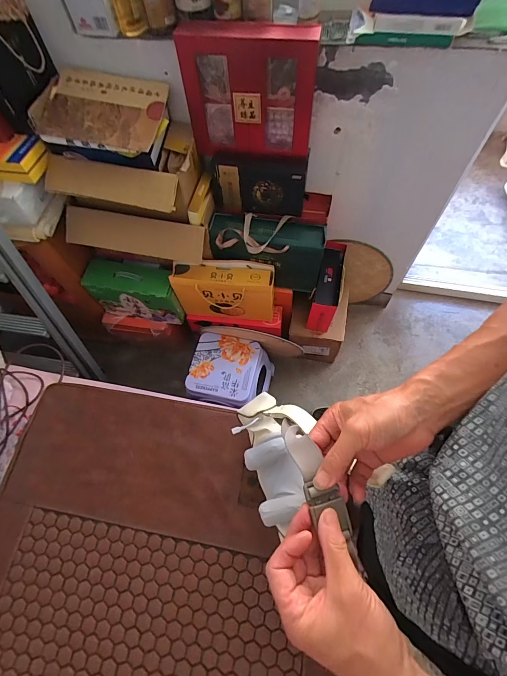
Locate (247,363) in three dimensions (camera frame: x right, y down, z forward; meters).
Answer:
(-0.023, 0.093, 1.193)

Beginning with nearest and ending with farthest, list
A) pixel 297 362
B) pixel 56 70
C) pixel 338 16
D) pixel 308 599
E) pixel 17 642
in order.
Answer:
pixel 308 599
pixel 17 642
pixel 338 16
pixel 56 70
pixel 297 362

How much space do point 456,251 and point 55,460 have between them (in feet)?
6.560

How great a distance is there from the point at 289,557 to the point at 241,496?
1.514ft

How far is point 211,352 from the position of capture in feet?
4.032

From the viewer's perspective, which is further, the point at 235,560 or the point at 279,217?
the point at 279,217

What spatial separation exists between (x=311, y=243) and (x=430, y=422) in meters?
0.785

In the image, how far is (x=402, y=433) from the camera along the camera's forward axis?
32.6 centimetres

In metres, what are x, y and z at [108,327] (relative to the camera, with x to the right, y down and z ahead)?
(-0.598, -0.044, 1.358)

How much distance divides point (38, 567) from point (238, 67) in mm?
1199

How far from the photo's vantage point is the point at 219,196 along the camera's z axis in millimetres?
1040

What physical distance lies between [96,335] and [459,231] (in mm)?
2001

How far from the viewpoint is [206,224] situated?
1.003 m

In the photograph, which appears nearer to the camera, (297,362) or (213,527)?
(213,527)

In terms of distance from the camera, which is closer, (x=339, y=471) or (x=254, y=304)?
(x=339, y=471)

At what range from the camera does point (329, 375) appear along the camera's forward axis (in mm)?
1500

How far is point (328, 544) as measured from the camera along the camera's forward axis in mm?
303

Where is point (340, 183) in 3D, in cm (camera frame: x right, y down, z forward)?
(28.2, -49.7, 106.5)

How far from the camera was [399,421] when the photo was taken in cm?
32.5

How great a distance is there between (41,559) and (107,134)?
1006mm

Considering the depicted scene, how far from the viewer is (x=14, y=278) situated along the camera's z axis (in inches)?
38.03

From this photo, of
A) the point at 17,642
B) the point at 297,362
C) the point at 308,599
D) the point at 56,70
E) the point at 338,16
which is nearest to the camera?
the point at 308,599

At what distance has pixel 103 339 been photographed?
1.591m
